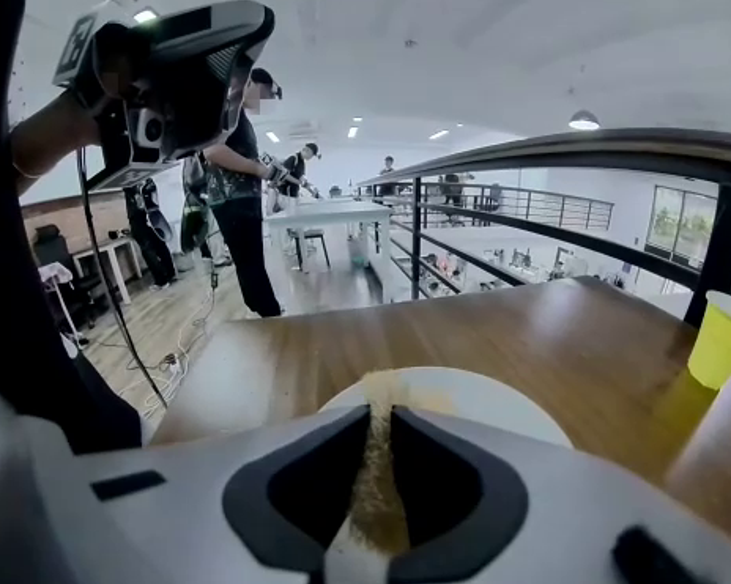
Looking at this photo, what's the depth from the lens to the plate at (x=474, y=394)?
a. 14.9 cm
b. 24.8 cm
a
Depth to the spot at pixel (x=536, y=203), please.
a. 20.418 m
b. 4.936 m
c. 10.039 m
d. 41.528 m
b
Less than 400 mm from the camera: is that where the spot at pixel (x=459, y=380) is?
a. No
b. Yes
b
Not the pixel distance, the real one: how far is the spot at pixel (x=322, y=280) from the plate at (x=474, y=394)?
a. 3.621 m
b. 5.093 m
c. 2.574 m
c
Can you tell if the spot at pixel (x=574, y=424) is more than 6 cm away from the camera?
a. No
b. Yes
b
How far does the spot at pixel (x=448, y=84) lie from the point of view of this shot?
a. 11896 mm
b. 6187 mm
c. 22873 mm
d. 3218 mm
d
